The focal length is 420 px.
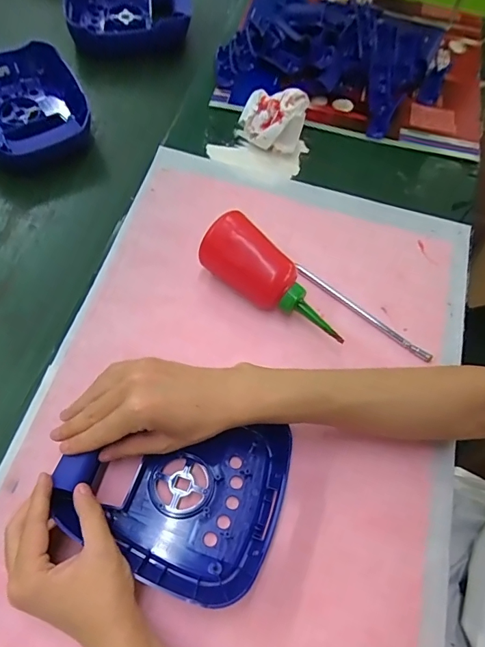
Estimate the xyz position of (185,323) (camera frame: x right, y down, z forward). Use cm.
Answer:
(-6.2, 0.6, 45.7)

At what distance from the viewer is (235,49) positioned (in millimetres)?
678

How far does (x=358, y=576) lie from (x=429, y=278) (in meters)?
0.34

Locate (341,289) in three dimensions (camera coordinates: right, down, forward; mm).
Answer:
(109, -30, 497)

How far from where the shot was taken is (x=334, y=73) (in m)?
0.65

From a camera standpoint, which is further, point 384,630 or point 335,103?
point 335,103

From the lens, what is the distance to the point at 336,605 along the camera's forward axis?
0.32 m

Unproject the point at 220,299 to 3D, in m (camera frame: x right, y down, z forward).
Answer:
(-0.025, -0.019, 0.473)

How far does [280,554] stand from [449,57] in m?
0.77

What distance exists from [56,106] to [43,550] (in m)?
0.61

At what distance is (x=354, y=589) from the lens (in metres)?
0.33

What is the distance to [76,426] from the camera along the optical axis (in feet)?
1.06

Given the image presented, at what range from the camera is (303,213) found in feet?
1.80

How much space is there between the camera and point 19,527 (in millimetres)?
271

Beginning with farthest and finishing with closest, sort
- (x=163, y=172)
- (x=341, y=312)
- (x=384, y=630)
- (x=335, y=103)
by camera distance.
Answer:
1. (x=335, y=103)
2. (x=163, y=172)
3. (x=341, y=312)
4. (x=384, y=630)

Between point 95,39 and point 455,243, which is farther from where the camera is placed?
point 95,39

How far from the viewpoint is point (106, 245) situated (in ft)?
1.65

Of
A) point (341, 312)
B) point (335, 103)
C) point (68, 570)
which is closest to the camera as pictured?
point (68, 570)

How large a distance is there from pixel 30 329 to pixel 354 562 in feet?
1.27

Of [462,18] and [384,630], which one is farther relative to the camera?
[462,18]

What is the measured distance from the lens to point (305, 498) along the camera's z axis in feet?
1.20

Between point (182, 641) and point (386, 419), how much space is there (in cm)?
24.3

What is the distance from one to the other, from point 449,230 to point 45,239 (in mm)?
481
